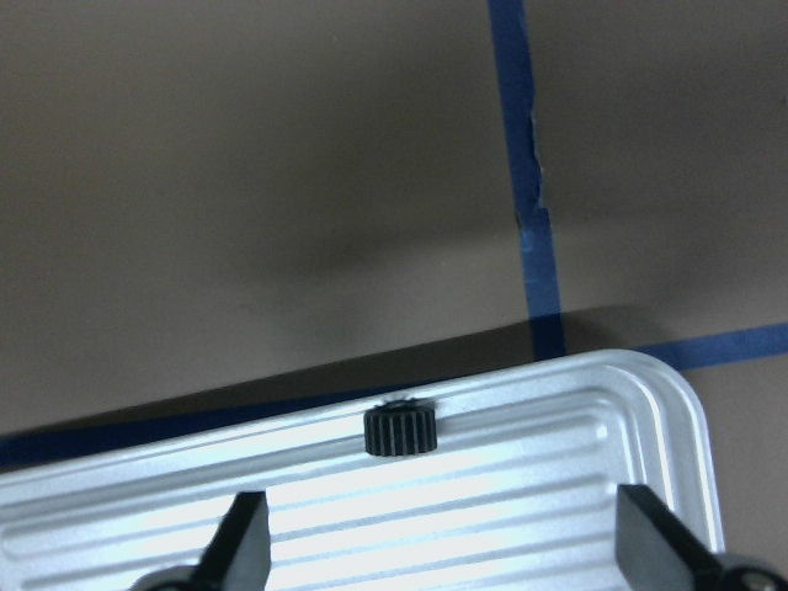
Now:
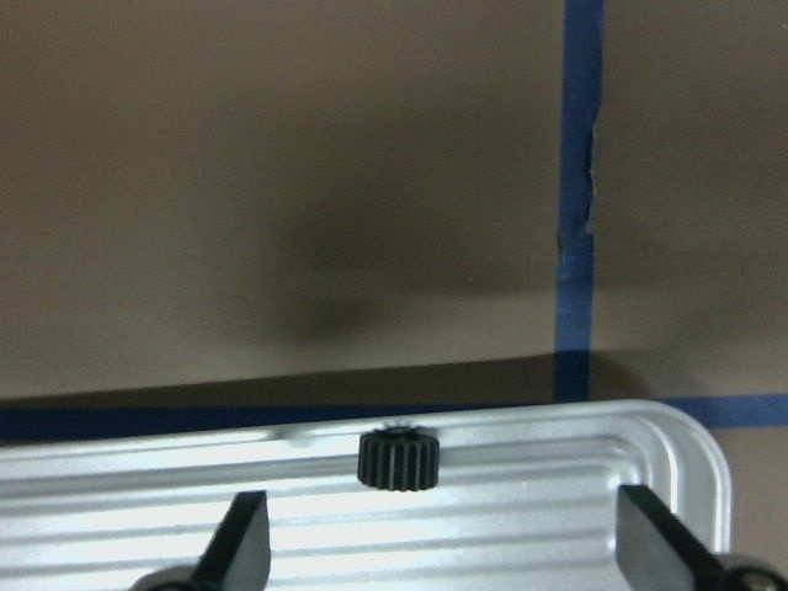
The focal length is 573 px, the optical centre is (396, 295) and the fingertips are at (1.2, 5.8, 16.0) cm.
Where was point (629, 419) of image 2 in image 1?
[607, 369]
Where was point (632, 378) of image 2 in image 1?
[603, 332]
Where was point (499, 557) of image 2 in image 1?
[507, 511]
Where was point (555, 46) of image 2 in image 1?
[486, 48]
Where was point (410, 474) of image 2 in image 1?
[409, 440]
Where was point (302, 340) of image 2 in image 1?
[305, 337]
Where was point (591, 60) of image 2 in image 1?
[520, 57]
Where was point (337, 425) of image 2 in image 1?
[343, 406]
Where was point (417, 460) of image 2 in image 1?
[414, 427]
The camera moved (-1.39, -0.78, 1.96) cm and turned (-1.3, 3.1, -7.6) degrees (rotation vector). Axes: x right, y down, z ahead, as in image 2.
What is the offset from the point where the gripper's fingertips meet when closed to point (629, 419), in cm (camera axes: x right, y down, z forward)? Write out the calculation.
Same point in image 1: (607, 369)
Lens distortion: small
Corrected for the turn = (607, 369) rotated by (1.3, -3.1, 7.6) degrees = (561, 379)
Shift in x = 561 − 629 = -68 px
Pixels from centre = 561 − 396 = 165 px
Depth = (focal length × move right − pixels from centre × move ahead) / shift = (573 × (-1.39) − 165 × 1.96) / (-68) = (-796.47 − 323.4) / (-68) = -1119.87 / (-68) = 16.5 cm
Right of the camera = (x − centre x) × depth / focal length = (629 − 396) × 16.5 / 573 = 6.7 cm
Down from the camera = (y − centre y) × depth / focal length = (419 − 295) × 16.5 / 573 = 3.6 cm
Offset = (right, down, depth) − fingertips = (6.7, 3.6, 16.5) − (1.2, 5.8, 16.0) = (5.5, -2.2, 0.5) cm
If I closed now, would that point be between the fingertips? no
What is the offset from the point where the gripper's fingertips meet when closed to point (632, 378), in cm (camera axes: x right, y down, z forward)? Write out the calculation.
Same point in image 1: (603, 332)
Lens distortion: small
Corrected for the turn = (603, 332) rotated by (1.3, -3.1, 7.6) degrees = (563, 343)
Shift in x = 563 − 632 = -69 px
Pixels from centre = 563 − 396 = 167 px
Depth = (focal length × move right − pixels from centre × move ahead) / shift = (573 × (-1.39) − 167 × 1.96) / (-69) = (-796.47 − 327.32) / (-69) = -1123.79 / (-69) = 16.3 cm
Right of the camera = (x − centre x) × depth / focal length = (632 − 396) × 16.3 / 573 = 6.7 cm
Down from the camera = (y − centre y) × depth / focal length = (378 − 295) × 16.3 / 573 = 2.4 cm
Offset = (right, down, depth) − fingertips = (6.7, 2.4, 16.3) − (1.2, 5.8, 16.0) = (5.5, -3.4, 0.3) cm
If I closed now, would that point be between the fingertips? no
